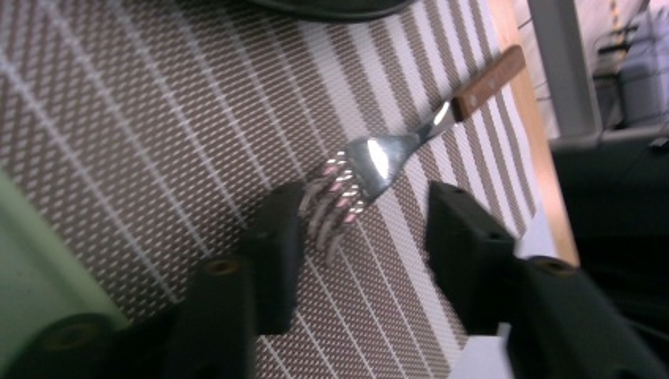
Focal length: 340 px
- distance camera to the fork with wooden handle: 12.3 centimeters
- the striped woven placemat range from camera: 8.2 centimeters
